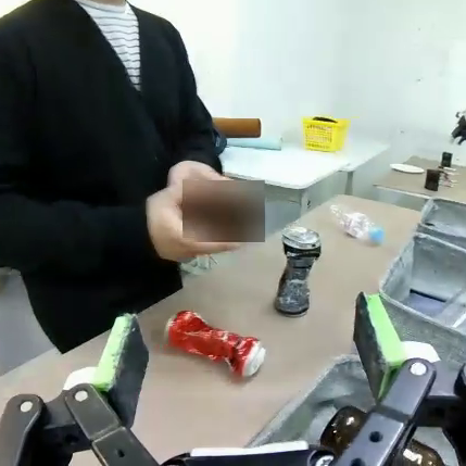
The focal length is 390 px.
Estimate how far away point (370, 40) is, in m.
2.72
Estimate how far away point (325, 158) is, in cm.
181.5
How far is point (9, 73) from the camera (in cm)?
44.1
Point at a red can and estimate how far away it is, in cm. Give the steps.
Location: (213, 341)
Edges: (167, 322), (261, 364)
Apparent size = sqrt((261 - 167)^2 + (364 - 322)^2) = 103 px
Actual size ≈ 13.0 cm
Depth = focal length * actual size / apparent size = 390 * 13.0 / 103 = 49.2 cm
